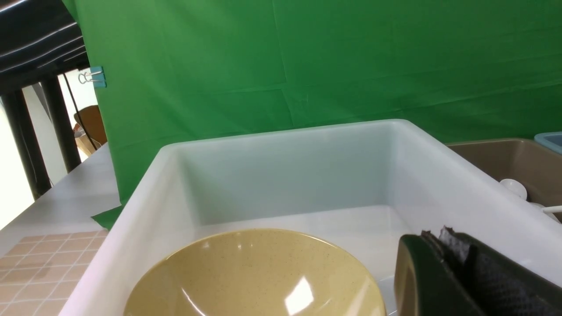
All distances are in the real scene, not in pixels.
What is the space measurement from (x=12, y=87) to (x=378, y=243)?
3.289 ft

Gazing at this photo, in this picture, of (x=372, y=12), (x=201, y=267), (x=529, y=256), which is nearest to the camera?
(x=529, y=256)

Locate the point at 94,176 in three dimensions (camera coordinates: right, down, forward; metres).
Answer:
(-0.463, 0.033, 0.978)

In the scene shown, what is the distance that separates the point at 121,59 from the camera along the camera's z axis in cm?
64.3

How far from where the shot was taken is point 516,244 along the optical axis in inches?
13.92

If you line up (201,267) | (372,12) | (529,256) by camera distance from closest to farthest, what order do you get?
(529,256), (201,267), (372,12)

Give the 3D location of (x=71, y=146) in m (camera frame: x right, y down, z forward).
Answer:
(-0.682, -0.052, 1.286)

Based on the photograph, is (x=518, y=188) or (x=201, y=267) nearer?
(x=201, y=267)

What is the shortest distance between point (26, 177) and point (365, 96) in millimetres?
964

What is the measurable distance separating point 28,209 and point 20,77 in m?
0.41

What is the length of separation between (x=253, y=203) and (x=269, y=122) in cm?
14.2

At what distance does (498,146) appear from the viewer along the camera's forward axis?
68.0 cm

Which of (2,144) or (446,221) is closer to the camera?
(446,221)

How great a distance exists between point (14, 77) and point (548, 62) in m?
1.19

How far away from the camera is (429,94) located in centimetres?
66.7

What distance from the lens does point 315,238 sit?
0.44 metres

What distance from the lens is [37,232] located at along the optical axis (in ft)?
2.40

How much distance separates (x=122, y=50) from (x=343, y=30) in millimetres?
355

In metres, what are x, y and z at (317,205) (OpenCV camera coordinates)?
(0.059, 0.073, 0.682)

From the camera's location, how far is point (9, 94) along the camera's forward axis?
1.04 metres

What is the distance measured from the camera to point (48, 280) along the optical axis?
58.5 cm

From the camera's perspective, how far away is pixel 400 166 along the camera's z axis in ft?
2.07

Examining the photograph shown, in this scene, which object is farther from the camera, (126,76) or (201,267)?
(126,76)
